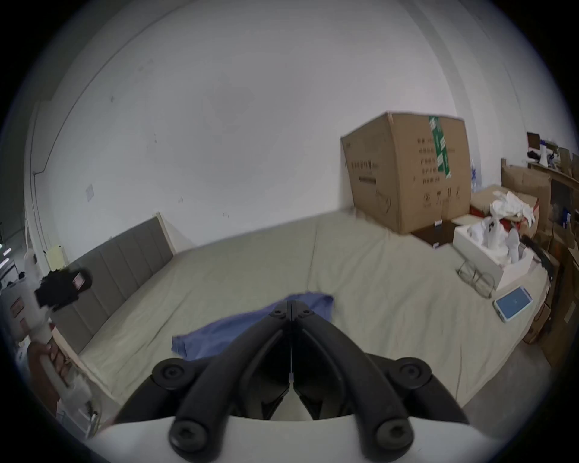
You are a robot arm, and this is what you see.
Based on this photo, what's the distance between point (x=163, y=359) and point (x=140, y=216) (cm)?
141.9 centimetres.
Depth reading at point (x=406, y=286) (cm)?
37.6 centimetres.
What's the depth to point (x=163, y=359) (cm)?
29.8 centimetres.
